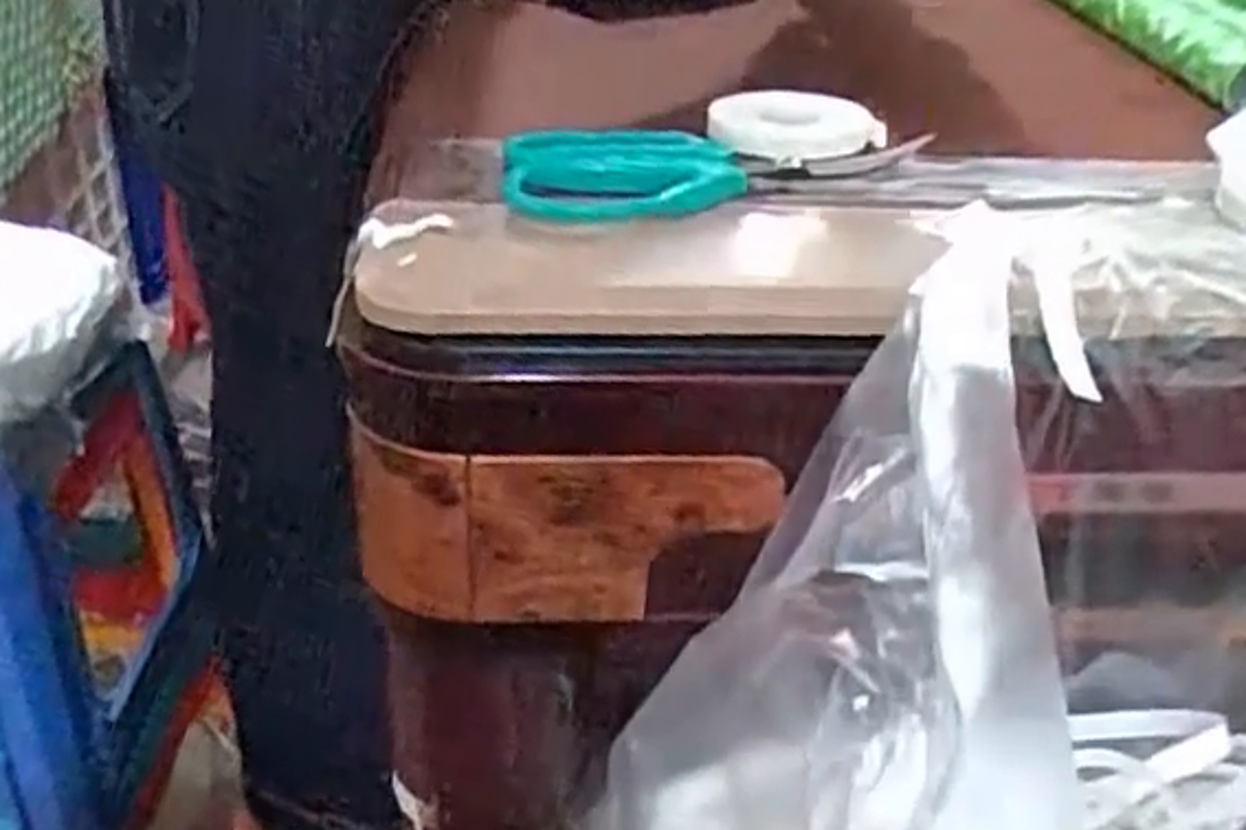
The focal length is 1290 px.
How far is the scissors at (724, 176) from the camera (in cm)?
46.2
